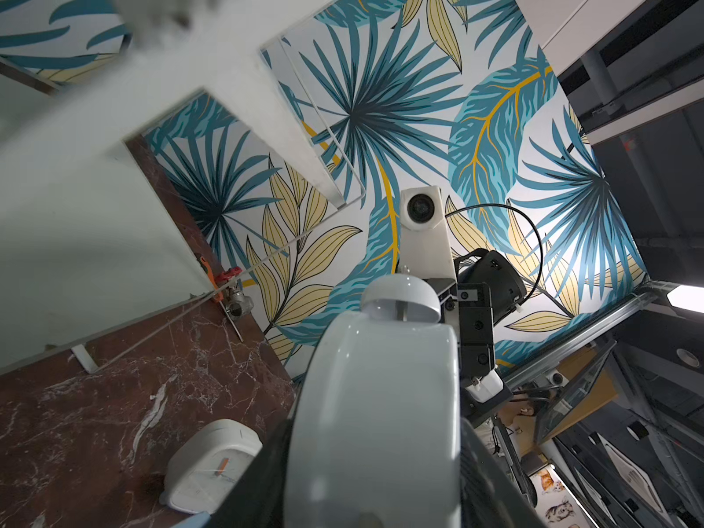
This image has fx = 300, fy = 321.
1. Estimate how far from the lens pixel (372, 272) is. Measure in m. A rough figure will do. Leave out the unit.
0.77
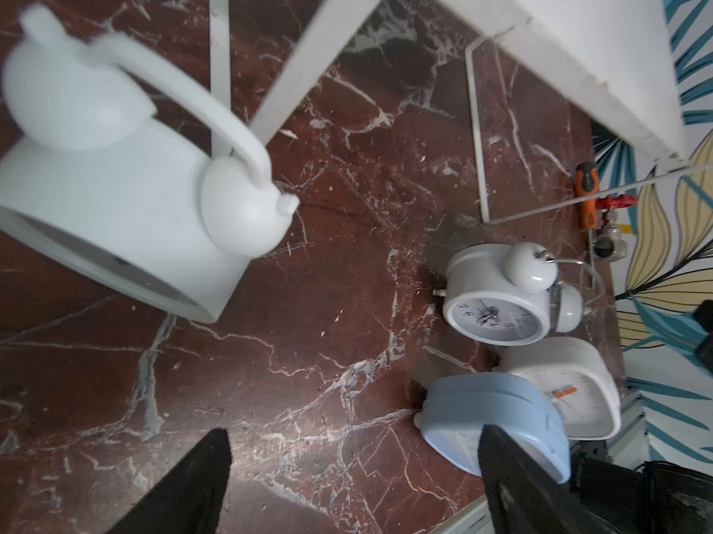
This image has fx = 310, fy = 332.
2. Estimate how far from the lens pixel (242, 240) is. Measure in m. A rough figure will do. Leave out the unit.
0.11
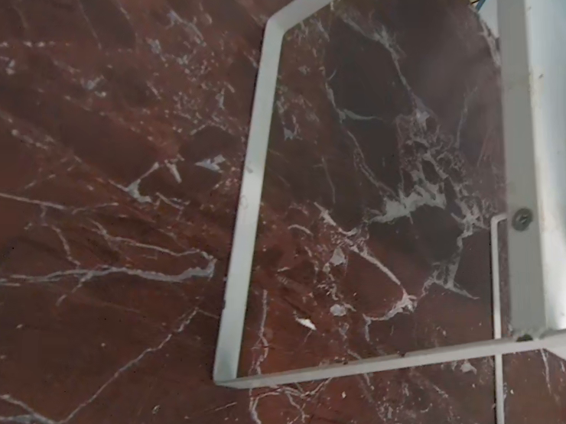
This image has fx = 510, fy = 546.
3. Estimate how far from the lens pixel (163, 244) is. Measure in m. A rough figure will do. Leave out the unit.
0.25
